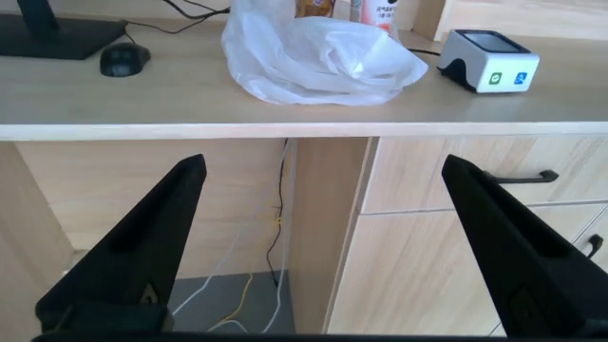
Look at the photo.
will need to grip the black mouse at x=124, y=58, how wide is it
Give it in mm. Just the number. 63
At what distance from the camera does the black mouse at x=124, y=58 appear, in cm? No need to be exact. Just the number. 40
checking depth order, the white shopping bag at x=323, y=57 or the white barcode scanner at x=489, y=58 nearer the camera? white shopping bag
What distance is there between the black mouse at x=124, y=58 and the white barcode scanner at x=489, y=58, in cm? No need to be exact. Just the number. 50
